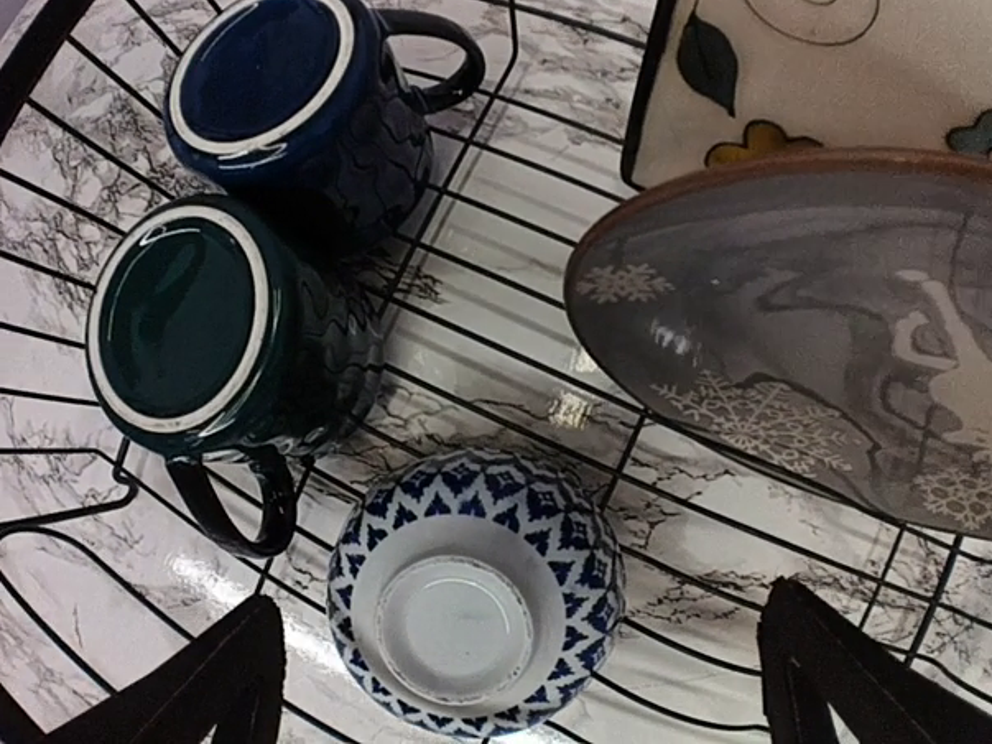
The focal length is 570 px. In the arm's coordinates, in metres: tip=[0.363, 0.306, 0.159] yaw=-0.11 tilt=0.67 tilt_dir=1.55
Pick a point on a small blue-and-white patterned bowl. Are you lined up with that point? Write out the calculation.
Small blue-and-white patterned bowl: pixel (474, 588)
Going straight down, the gripper lands at: (534, 566)
Offset right in the picture ≈ -0.017 m
Offset up in the picture ≈ -0.005 m
Picture right, in the arm's axes = (cos(yaw), sin(yaw)) = (cos(-0.11), sin(-0.11)) = (0.994, -0.110)
Picture up, in the arm's axes = (-sin(yaw), cos(yaw)) = (0.110, 0.994)
Move = offset right × picture right + offset up × picture up = -0.017 × (0.994, -0.110) + (-0.005) × (0.110, 0.994) = (-0.017, -0.003) m
New position = tip + move = (0.363, 0.306) + (-0.017, -0.003) = (0.346, 0.303) m
Distance to move = √((-0.017)² + (-0.003)²) = 0.017 m
Lined up (within 0.02 m)? 0.017 < 0.02, so yes
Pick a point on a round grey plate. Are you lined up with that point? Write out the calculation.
Round grey plate: pixel (821, 366)
Going straight down, the gripper lands at: (534, 566)
Offset right in the picture ≈ 0.085 m
Offset up in the picture ≈ 0.055 m
Picture right, in the arm's axes = (cos(yaw), sin(yaw)) = (cos(-0.11), sin(-0.11)) = (0.994, -0.110)
Picture up, in the arm's axes = (-sin(yaw), cos(yaw)) = (0.110, 0.994)
Move = offset right × picture right + offset up × picture up = 0.085 × (0.994, -0.110) + 0.055 × (0.110, 0.994) = (0.091, 0.045) m
New position = tip + move = (0.363, 0.306) + (0.091, 0.045) = (0.454, 0.351) m
Distance to move = √(0.091² + 0.045²) = 0.102 m
Lined up (within 0.02 m)? 0.102 ≥ 0.02, so no
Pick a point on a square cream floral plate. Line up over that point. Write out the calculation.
Square cream floral plate: pixel (854, 55)
Going straight down, the gripper lands at: (534, 566)
Offset right in the picture ≈ 0.105 m
Offset up in the picture ≈ 0.144 m
Picture right, in the arm's axes = (cos(yaw), sin(yaw)) = (cos(-0.11), sin(-0.11)) = (0.994, -0.110)
Picture up, in the arm's axes = (-sin(yaw), cos(yaw)) = (0.110, 0.994)
Move = offset right × picture right + offset up × picture up = 0.105 × (0.994, -0.110) + 0.144 × (0.110, 0.994) = (0.120, 0.132) m
New position = tip + move = (0.363, 0.306) + (0.120, 0.132) = (0.483, 0.438) m
Distance to move = √(0.120² + 0.132²) = 0.178 m
Lined up before the move (within 0.02 m)? 0.178 ≥ 0.02, so no
